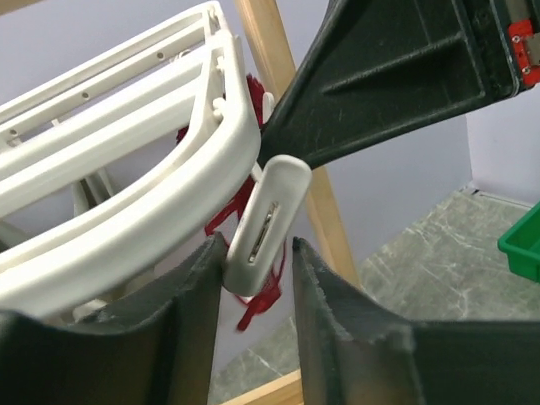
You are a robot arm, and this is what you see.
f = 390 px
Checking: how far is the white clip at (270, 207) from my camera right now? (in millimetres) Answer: 132 mm
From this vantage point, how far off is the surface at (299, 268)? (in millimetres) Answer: 116 mm
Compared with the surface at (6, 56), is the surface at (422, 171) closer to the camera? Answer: No
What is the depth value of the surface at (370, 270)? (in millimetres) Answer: 745 mm
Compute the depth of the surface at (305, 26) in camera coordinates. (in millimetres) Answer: 594 mm
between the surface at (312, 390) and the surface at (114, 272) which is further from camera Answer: The surface at (114, 272)
